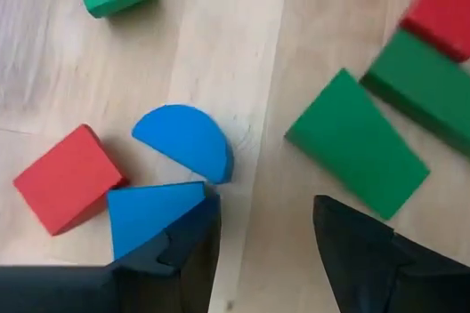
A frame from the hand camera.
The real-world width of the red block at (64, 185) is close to 3.6 cm.
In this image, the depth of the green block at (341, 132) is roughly 10.7 cm.
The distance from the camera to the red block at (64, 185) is 11.3 cm.
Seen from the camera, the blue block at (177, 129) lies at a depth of 10.4 cm.
